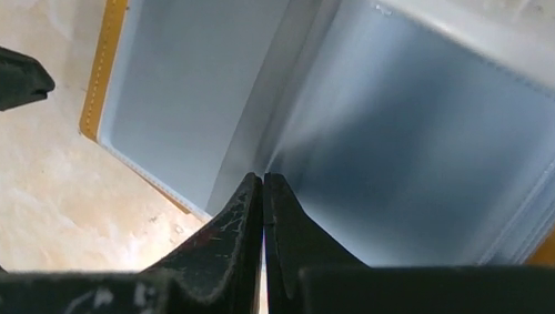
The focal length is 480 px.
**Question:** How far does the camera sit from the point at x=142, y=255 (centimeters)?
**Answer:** approximately 20.6 cm

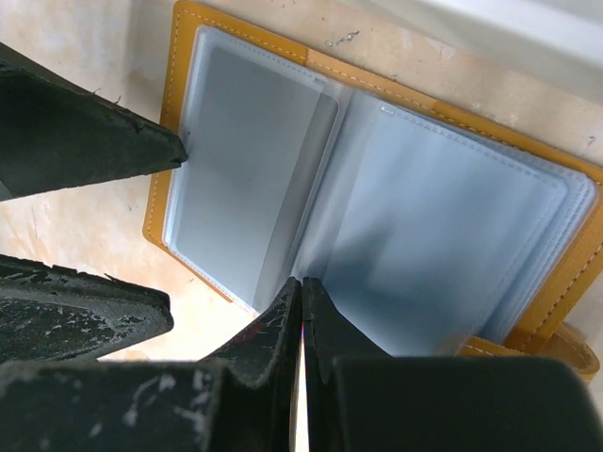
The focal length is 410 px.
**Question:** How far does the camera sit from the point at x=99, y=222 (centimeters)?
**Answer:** approximately 22.0 cm

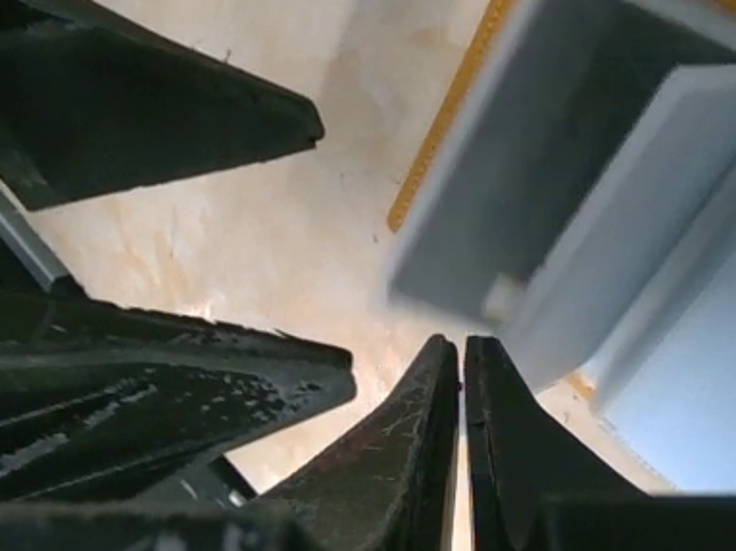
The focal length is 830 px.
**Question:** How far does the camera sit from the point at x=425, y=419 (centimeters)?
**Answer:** approximately 10.2 cm

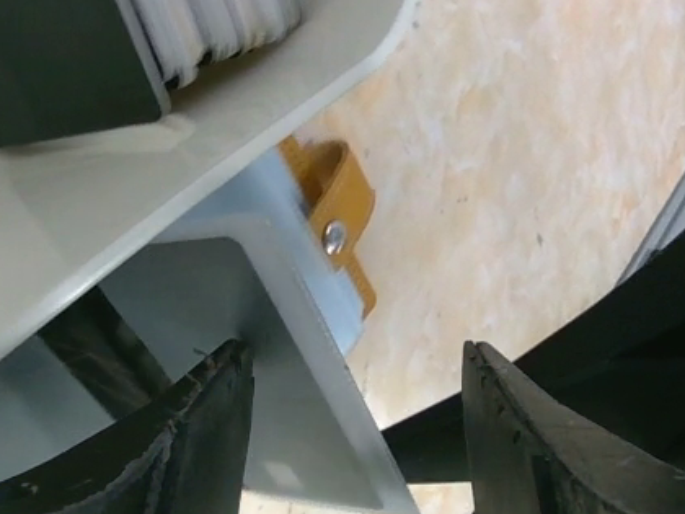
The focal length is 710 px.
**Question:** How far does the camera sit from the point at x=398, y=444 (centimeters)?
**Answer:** approximately 16.5 cm

